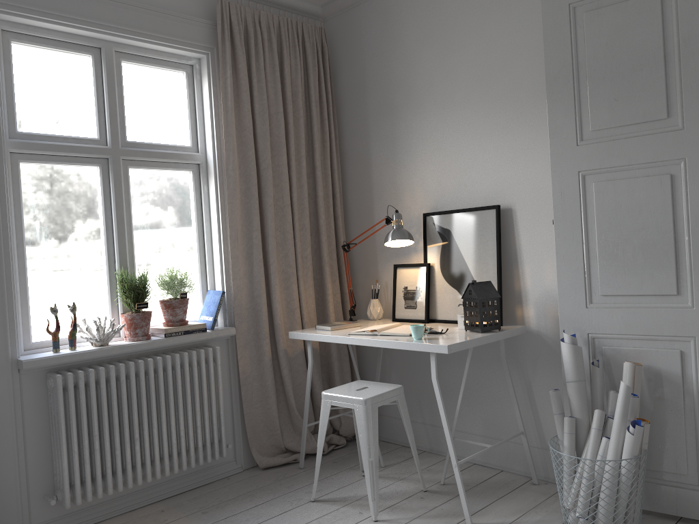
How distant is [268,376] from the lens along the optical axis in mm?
3425

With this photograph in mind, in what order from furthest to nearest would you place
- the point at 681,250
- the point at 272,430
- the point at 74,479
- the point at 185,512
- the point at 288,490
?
1. the point at 272,430
2. the point at 288,490
3. the point at 185,512
4. the point at 74,479
5. the point at 681,250

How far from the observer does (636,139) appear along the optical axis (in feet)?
8.28

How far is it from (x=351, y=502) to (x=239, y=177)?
5.96ft

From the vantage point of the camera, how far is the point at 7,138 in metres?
2.74

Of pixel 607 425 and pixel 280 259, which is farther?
pixel 280 259

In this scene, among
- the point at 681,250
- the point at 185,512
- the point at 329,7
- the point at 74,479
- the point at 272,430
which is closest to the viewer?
the point at 681,250

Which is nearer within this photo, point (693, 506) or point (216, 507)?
point (693, 506)

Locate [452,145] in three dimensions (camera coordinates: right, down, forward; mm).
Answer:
(567, -626, 3316)

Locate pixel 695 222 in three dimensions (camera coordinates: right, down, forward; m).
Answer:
(1.38, -0.15, 2.41)

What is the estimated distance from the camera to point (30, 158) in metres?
2.82

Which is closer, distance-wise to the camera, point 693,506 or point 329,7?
point 693,506

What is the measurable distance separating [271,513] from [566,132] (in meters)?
2.21

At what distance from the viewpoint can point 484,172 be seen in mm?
3178

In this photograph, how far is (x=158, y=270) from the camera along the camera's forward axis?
3.27 m

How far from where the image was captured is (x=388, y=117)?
3645 millimetres

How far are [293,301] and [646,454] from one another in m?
1.98

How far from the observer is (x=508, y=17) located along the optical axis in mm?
3031

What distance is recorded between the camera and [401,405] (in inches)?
115

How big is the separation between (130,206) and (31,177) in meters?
0.48

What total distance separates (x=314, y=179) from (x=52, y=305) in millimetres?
1658

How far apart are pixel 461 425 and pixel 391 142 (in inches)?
66.5

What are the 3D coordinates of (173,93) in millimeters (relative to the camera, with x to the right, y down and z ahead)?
(-982, -924, 3367)
